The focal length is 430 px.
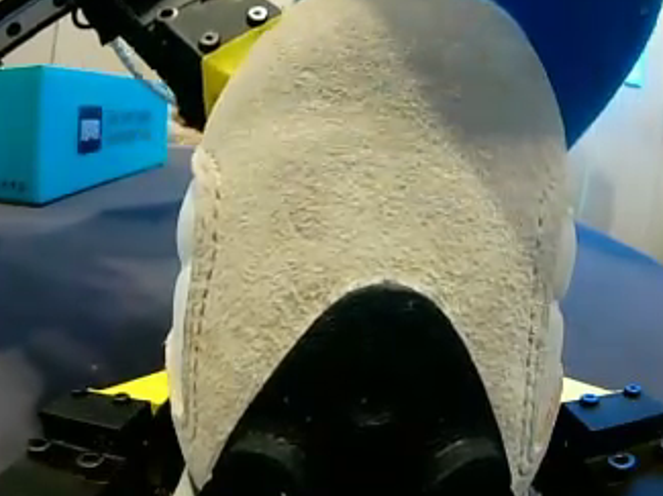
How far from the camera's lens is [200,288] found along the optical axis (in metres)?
0.063

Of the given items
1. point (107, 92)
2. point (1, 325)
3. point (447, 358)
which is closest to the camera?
point (447, 358)

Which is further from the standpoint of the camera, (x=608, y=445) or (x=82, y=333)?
(x=82, y=333)

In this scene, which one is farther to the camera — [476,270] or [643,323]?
[643,323]

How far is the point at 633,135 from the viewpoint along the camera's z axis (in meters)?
1.875

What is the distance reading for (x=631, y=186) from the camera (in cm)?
197.5

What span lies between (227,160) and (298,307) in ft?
0.082

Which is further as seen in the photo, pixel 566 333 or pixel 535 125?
pixel 566 333

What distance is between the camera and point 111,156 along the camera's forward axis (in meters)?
0.505

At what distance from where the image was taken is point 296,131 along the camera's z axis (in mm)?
62

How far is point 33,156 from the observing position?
1.134 feet

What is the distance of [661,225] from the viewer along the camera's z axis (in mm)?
2070

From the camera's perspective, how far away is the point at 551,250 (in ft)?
0.204

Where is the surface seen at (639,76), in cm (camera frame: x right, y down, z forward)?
(134.0, -71.7, 141.6)

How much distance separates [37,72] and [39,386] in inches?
13.07

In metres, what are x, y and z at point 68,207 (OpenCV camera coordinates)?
(-0.265, -0.034, 0.374)

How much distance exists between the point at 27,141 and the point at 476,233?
0.438 metres

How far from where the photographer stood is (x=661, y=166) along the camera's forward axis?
1945 millimetres

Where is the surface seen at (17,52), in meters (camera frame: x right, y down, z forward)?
(-1.709, -0.975, 1.672)

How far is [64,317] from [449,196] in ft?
0.670

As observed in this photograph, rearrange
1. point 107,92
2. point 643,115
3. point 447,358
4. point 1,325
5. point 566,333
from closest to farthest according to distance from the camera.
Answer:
1. point 447,358
2. point 1,325
3. point 566,333
4. point 107,92
5. point 643,115

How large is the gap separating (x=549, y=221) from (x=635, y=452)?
0.047 m

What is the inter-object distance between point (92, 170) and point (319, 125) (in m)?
0.498
